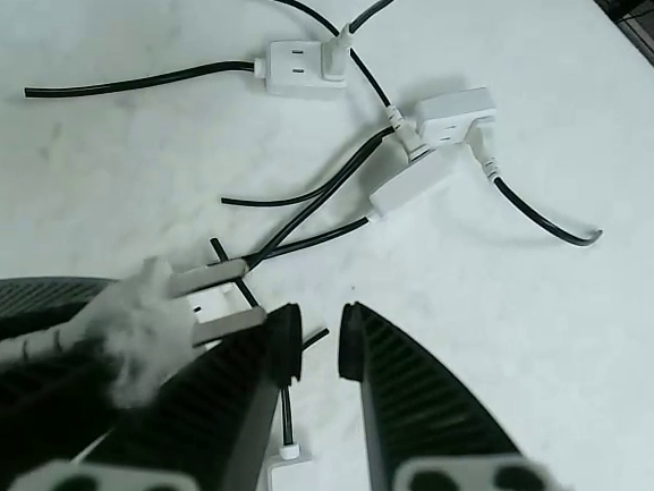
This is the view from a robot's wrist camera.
Question: How far does the camera sit from the point at (392, 447)?
Answer: 8.4 cm or so.

Question: Can you estimate how far the point at (163, 222) is from the point at (244, 49)?
Answer: I get 12.5 cm.

Question: Find the depth of the point at (597, 327).
Answer: Around 35.1 cm.

Question: Estimate how far the point at (492, 394) lies from the point at (392, 447) in the physical scene.
Answer: Looks like 27.1 cm.

Question: checking depth order, the point at (492, 394) or the point at (429, 450) nearer the camera?
Answer: The point at (429, 450) is closer to the camera.

Question: How far do you reckon the point at (429, 450) is from the point at (375, 155)?
Answer: Close to 27.3 cm.

Question: Could you estimate how far the point at (163, 222) is from the camera?
Answer: The camera is 30.8 cm from the point at (163, 222).

